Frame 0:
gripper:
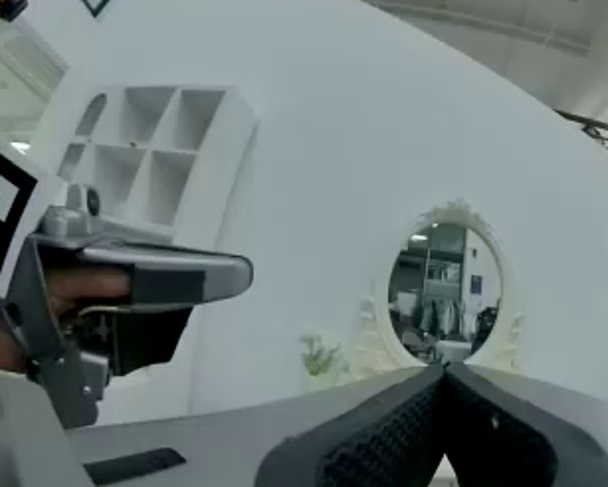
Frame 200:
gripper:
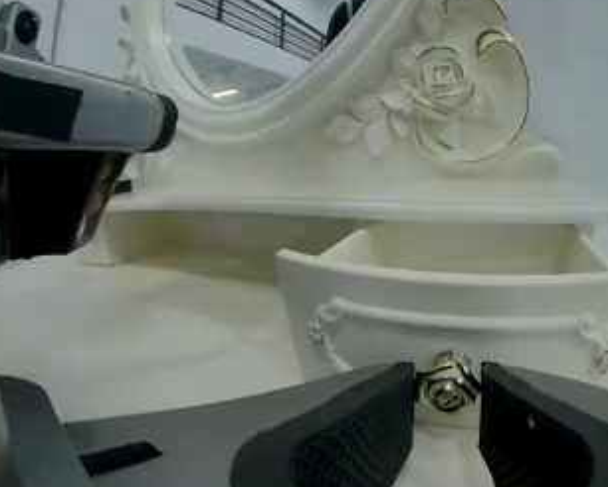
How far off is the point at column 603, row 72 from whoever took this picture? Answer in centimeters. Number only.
15
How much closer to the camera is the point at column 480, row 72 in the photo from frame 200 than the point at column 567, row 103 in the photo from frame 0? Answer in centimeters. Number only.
336
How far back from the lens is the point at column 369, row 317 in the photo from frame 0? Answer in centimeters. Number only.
107
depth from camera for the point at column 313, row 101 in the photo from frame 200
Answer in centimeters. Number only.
30
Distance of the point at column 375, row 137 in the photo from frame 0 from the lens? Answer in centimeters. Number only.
123
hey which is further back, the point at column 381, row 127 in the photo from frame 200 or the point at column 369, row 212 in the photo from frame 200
point at column 381, row 127 in the photo from frame 200
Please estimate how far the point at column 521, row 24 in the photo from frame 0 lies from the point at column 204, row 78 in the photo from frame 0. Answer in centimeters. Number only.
467
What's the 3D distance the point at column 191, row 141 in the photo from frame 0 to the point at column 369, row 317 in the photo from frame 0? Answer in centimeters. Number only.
109
